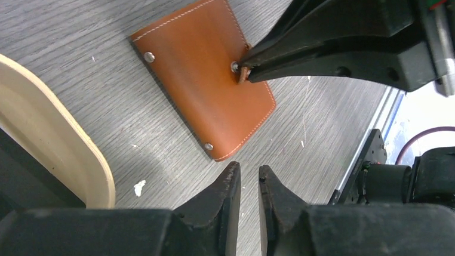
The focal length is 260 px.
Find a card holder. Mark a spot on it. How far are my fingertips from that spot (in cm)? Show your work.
Where the fingertips would meet: at (248, 169), depth ≈ 14.9 cm
Card holder: at (190, 45), depth ≈ 17.3 cm
Forward = object depth − fingertip depth = 17.3 − 14.9 = 2.4 cm
Right of the fingertips ≈ -3.9 cm
Down from the fingertips ≈ -8.0 cm
Total distance = √(forward² + right² + down²) = √(2.4² + (-3.9)² + (-8.0)²) = 9.2 cm
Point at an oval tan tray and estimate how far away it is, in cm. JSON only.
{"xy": [39, 123], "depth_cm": 12.5}
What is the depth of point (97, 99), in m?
0.149
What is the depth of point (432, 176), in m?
0.306
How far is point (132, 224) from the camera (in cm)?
3.3
